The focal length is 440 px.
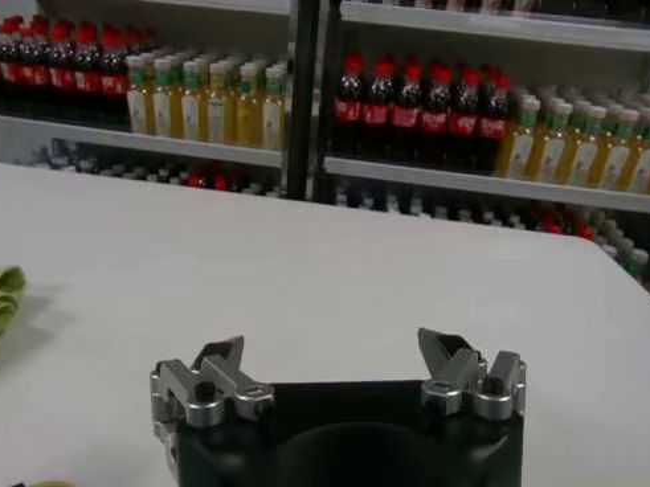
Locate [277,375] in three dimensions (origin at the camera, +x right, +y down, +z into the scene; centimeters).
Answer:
(-3.7, 10.2, 33.8)

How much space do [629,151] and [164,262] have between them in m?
1.087

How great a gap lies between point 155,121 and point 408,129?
0.661 metres

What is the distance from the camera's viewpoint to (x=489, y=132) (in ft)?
3.501

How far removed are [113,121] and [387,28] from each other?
803 millimetres

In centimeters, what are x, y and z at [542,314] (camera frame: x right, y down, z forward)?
(22.2, 7.3, 44.8)

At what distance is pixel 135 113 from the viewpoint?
1156mm

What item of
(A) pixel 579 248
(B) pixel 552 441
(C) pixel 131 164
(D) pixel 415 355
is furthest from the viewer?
(C) pixel 131 164

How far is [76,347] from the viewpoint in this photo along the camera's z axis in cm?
34.3

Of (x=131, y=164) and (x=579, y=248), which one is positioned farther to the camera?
(x=131, y=164)

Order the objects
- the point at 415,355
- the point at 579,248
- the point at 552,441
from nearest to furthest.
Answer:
the point at 552,441 → the point at 415,355 → the point at 579,248

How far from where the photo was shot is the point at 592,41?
0.963 meters

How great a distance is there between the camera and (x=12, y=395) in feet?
0.975

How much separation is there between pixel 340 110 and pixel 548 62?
66.3cm

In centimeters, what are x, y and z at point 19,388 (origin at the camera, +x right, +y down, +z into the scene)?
(-21.4, 10.1, 30.2)

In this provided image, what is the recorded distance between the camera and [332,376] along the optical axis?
341mm

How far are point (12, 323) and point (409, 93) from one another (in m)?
0.946

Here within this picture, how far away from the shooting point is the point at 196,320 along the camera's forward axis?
387 mm

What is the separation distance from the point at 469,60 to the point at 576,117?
378 millimetres

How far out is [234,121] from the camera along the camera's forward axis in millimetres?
1151

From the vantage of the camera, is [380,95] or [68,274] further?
[380,95]

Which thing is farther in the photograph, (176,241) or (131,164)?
(131,164)

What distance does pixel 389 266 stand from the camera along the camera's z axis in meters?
0.505
